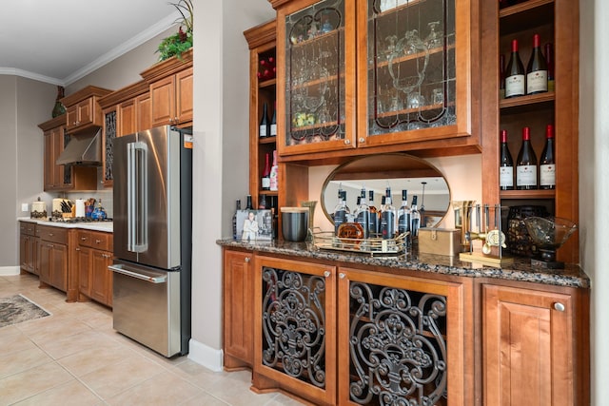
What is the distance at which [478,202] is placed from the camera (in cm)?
181

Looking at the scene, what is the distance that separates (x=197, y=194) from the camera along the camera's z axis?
2463 millimetres

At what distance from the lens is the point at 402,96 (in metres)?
1.75

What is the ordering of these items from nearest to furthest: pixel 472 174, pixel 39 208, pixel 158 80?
1. pixel 472 174
2. pixel 158 80
3. pixel 39 208

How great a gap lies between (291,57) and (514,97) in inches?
53.1

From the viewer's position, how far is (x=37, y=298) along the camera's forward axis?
13.4ft

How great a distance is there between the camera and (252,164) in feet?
8.41

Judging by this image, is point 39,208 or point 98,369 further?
point 39,208

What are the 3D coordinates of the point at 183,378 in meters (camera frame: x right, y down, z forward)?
(-0.83, 1.21, 2.21)

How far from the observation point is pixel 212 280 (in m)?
2.34

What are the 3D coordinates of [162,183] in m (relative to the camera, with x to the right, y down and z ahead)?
(-1.06, -0.14, 2.38)

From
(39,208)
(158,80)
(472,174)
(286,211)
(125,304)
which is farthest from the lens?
(39,208)

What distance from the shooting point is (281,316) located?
6.41ft

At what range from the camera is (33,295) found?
421 cm

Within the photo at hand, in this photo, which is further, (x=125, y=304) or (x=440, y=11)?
(x=125, y=304)

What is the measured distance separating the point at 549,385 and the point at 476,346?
0.86 feet

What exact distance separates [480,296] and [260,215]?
57.5 inches

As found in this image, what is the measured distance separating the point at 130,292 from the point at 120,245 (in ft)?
1.35

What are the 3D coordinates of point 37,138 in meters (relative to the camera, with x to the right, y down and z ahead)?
(-4.70, -1.14, 5.64)

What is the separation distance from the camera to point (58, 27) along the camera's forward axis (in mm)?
4066

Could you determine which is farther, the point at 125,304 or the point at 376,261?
the point at 125,304

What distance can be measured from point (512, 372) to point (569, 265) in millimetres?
513

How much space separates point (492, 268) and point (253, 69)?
2.16 meters
